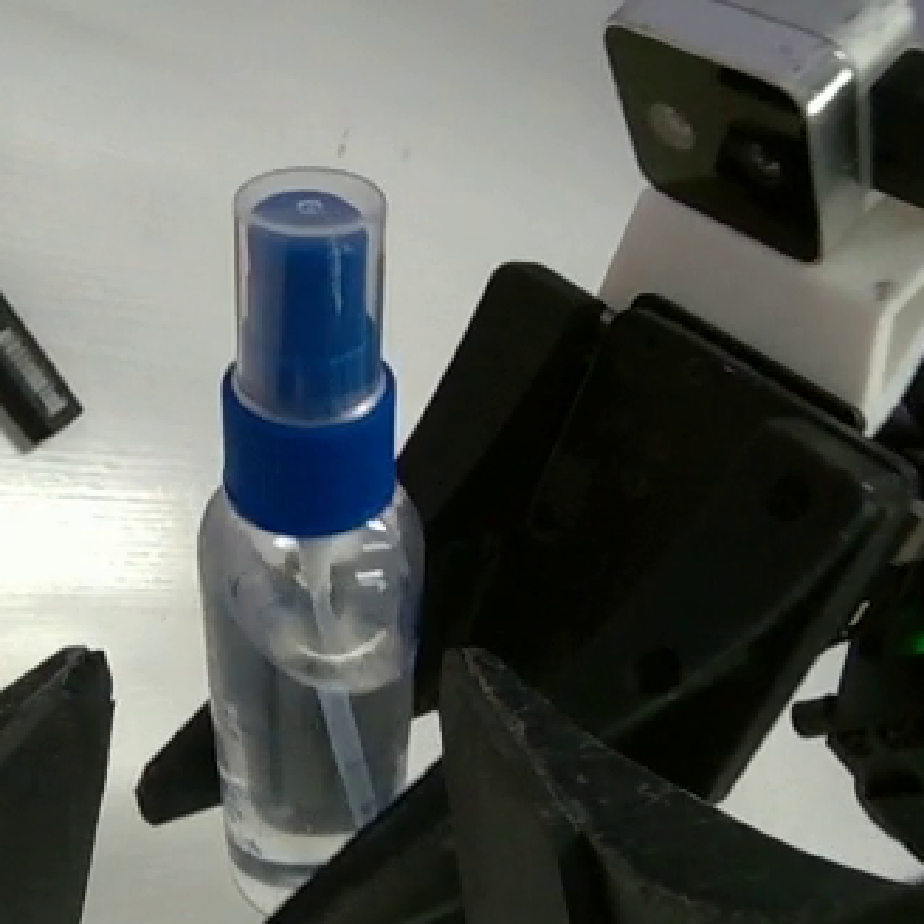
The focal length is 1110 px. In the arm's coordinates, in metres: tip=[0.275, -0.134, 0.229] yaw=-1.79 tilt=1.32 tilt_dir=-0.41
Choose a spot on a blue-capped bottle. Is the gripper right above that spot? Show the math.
Blue-capped bottle: pixel (311, 531)
Spot straight below the gripper: (265, 667)
Error right in the image ≈ -0.006 m, ignoring height (the point only appears right of the landing spot because of the viewpoint)
Error up in the image ≈ 0.012 m
Image right, in the arm's axes = (cos(yaw), sin(yaw)) = (cos(-1.79), sin(-1.79)) = (-0.217, -0.976)
Image up, in the arm's axes = (-sin(yaw), cos(yaw)) = (0.976, -0.217)
Move = error right × image right + error up × image up = -0.006 × (-0.217, -0.976) + 0.012 × (0.976, -0.217) = (0.013, 0.003) m
Goal = tip + move = (0.275, -0.134) + (0.013, 0.003) = (0.288, -0.131) m
Distance to move = √(0.013² + 0.003²) = 0.013 m
Lined up (within 0.02 m)? 0.013 < 0.02, so yes
